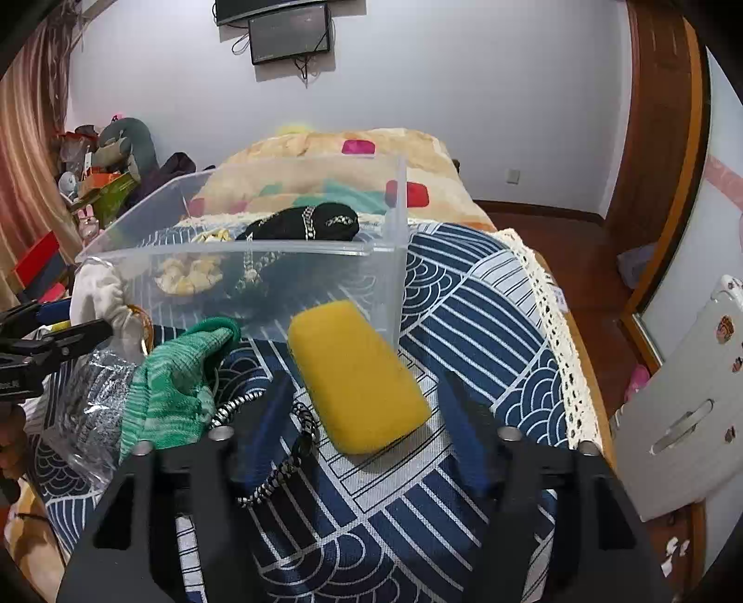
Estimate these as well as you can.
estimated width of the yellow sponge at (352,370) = 3.8 centimetres
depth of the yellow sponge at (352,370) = 10.6 centimetres
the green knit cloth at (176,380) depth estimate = 9.9 centimetres
